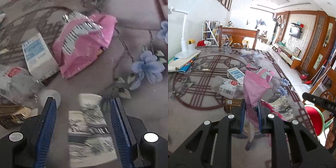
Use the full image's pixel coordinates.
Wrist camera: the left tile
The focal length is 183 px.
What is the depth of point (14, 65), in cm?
42.3
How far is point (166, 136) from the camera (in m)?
0.184
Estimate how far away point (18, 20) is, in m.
0.620
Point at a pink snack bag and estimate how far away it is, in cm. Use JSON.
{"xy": [83, 43], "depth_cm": 28.8}
